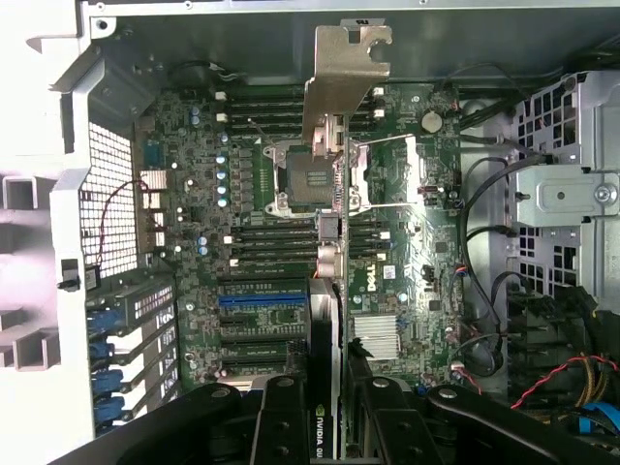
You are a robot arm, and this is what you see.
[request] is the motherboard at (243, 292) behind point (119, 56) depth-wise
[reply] yes
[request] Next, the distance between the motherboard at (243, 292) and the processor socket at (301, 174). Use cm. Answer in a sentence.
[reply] The segment joining the motherboard at (243, 292) and the processor socket at (301, 174) has a length of 12.8 centimeters.
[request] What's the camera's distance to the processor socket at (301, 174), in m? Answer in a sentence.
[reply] The processor socket at (301, 174) has a depth from the camera of 0.370 meters.
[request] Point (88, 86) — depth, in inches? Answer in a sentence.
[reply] From where the picture was taken, point (88, 86) is about 9.2 inches away.
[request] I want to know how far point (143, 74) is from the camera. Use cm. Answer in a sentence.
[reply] From the viewpoint of this photo, point (143, 74) is 29.2 centimeters away.
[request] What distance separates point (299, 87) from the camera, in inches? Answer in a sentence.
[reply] The distance between the lens and point (299, 87) is 14.4 inches.
